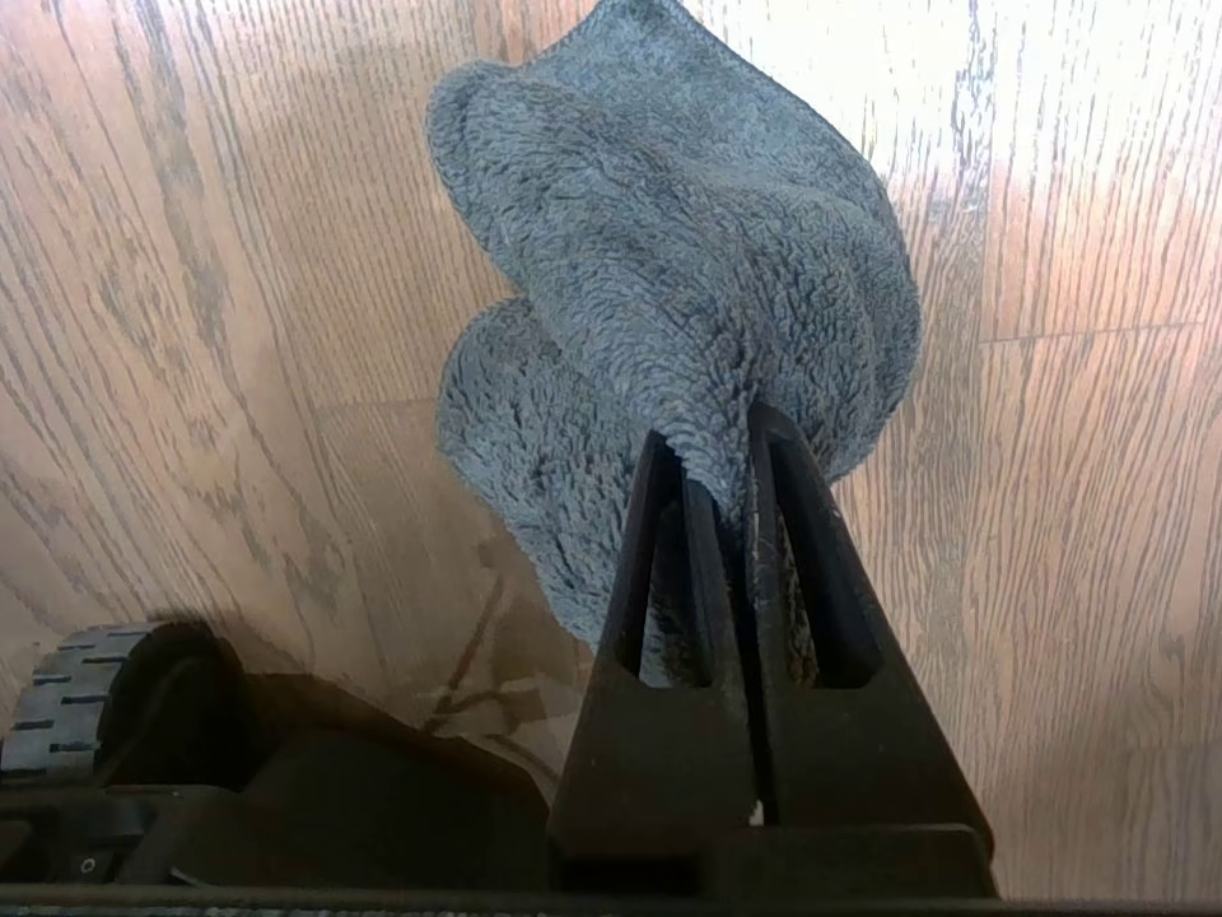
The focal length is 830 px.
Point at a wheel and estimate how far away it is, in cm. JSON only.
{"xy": [101, 679], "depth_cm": 43.6}
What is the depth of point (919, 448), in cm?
49.0
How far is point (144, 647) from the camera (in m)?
0.463
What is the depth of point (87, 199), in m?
0.427
